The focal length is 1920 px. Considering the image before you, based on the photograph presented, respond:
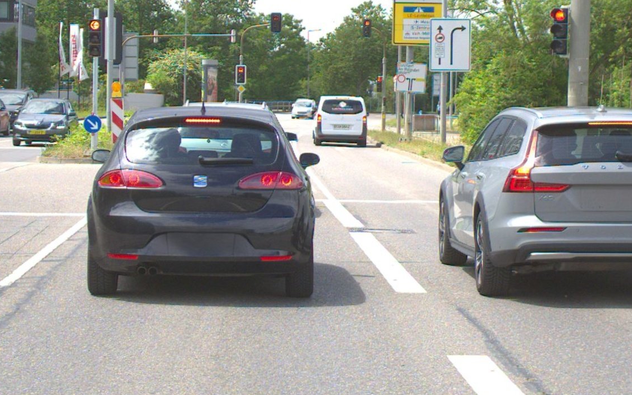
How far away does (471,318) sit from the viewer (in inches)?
545

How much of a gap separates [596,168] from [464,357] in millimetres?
2713

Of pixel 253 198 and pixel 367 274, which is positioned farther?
pixel 367 274

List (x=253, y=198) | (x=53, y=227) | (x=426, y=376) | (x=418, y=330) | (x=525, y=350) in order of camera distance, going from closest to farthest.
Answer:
(x=426, y=376), (x=525, y=350), (x=418, y=330), (x=253, y=198), (x=53, y=227)

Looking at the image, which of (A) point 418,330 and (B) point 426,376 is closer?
(B) point 426,376

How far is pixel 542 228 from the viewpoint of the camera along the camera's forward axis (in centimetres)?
1417

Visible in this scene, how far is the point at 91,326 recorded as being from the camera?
13003mm

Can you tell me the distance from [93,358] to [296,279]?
3107mm

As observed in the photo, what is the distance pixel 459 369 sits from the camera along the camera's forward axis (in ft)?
36.9

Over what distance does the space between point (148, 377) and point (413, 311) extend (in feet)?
12.7

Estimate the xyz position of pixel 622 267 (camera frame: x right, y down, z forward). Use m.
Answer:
(2.24, 0.51, 14.15)

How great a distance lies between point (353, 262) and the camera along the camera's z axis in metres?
18.4

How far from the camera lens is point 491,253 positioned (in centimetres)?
1506

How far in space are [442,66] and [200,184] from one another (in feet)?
168

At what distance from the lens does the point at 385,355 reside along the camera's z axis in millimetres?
11823

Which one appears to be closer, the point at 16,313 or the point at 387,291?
the point at 16,313

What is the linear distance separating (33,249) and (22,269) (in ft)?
6.47

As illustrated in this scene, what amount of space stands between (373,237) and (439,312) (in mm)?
7309

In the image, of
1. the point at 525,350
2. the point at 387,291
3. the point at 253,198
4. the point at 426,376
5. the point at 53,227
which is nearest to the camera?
the point at 426,376

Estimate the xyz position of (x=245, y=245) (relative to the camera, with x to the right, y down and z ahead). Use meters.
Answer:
(-0.51, 0.34, 13.86)

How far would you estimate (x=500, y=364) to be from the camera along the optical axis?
1146 cm

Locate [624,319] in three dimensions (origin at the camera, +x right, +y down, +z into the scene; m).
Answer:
(2.19, 0.86, 13.72)

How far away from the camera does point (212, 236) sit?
45.3ft
